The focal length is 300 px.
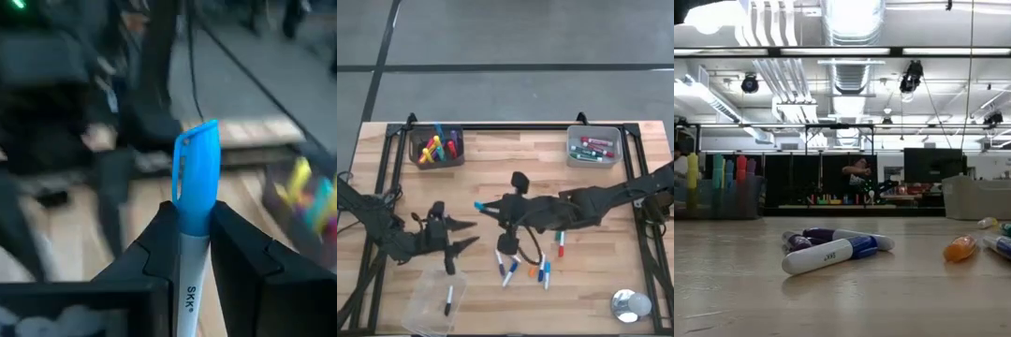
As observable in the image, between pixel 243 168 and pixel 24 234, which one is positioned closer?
pixel 24 234

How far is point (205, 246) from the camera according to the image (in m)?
0.103

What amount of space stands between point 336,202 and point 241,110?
7.241ft

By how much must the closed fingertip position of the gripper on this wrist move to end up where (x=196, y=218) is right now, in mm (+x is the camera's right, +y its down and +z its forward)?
(-2, -2, -10)

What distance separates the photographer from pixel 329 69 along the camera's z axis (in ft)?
11.347

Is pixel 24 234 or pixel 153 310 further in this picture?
pixel 24 234

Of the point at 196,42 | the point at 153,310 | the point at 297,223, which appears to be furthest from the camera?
the point at 196,42

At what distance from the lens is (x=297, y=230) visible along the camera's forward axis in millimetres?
474

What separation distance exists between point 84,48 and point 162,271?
0.489ft

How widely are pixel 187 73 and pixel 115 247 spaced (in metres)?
3.000

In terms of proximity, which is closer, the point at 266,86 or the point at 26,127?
the point at 26,127

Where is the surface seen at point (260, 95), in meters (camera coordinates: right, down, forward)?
(0.853, -0.671, 2.810)

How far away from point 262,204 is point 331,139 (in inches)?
84.20

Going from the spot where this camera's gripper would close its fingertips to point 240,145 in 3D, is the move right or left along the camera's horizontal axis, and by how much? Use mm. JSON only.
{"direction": "right", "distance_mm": 142}

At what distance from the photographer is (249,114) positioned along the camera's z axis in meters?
2.532

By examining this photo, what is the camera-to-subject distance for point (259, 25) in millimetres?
4409

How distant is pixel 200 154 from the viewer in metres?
0.096

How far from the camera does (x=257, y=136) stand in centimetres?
72.3

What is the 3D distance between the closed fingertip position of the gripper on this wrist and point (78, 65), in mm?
113

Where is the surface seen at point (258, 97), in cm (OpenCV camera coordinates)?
(82.5, -64.6, 277.5)

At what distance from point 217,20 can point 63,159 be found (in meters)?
4.988

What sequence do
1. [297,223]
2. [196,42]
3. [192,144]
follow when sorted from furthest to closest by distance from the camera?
[196,42]
[297,223]
[192,144]

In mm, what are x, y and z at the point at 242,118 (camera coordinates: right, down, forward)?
(595, -406, 2467)

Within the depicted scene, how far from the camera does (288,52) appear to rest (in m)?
3.794

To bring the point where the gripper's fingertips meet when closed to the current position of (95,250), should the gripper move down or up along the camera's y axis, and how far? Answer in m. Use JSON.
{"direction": "down", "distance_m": 0.103}

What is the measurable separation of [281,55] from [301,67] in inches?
14.11

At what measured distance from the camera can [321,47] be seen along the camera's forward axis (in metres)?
4.046
